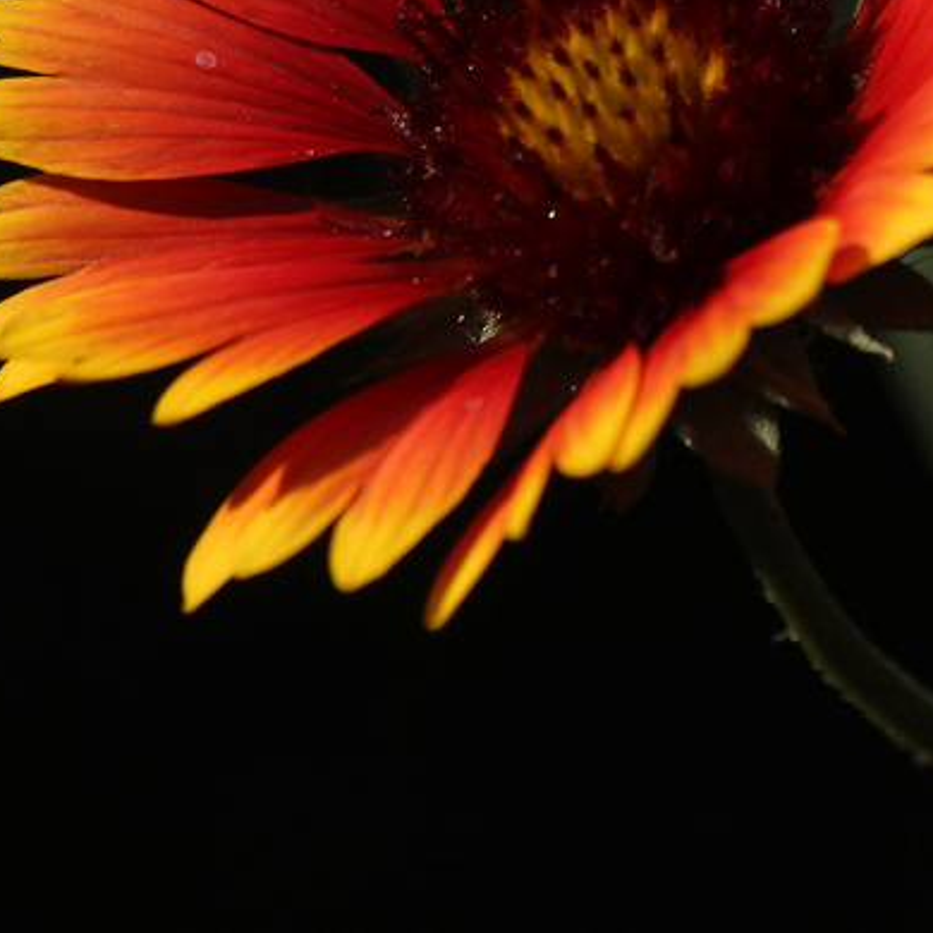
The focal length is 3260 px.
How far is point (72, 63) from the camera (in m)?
0.156
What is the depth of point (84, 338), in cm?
14.2
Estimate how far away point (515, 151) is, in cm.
16.9
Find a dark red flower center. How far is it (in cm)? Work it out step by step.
Position in the image: (623, 130)
Edges: (412, 228), (828, 27)
Size in the image = √((828 - 412)² + (228 - 27)²) = 462 px
Actual size ≈ 2.4 cm
Distance = focal length × actual size / size in the image = 3260 × 2.4 / 462 = 16.9 cm
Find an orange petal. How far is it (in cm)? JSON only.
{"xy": [135, 75], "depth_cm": 15.9}
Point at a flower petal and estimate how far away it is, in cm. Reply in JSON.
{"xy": [211, 312], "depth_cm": 14.7}
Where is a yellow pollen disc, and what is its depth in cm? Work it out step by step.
Position in the image: (611, 96)
Edges: (510, 137), (716, 49)
Size in the image = √((716 - 510)² + (137 - 49)²) = 224 px
Actual size ≈ 1.2 cm
Distance = focal length × actual size / size in the image = 3260 × 1.2 / 224 = 17.5 cm
